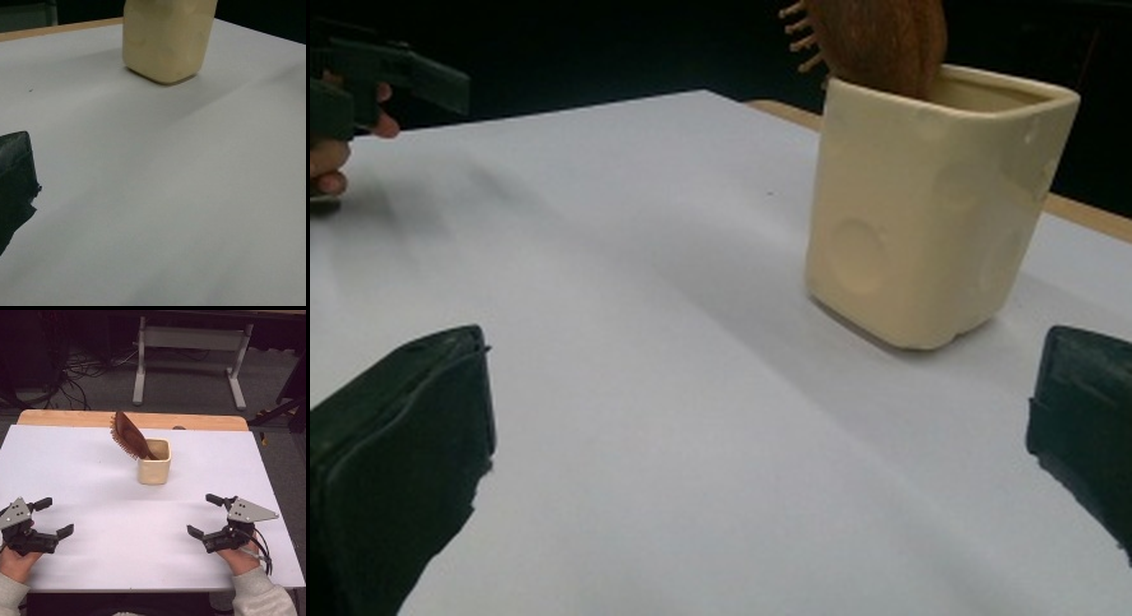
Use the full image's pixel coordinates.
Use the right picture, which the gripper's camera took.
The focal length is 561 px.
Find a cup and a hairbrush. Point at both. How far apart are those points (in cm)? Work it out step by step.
Cup: pixel (925, 204), depth ≈ 21.3 cm
Hairbrush: pixel (881, 45), depth ≈ 23.3 cm
Offset across the image ≈ 7.2 cm
Depth offset = 23.3 - 21.3 = 2.0 cm
Total distance = sqrt(offset across the image^2 + depth offset^2) = sqrt(7.2^2 + 2.0^2) = 7.5 cm
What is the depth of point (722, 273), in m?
0.318
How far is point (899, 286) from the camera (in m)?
0.236
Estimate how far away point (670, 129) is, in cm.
54.9
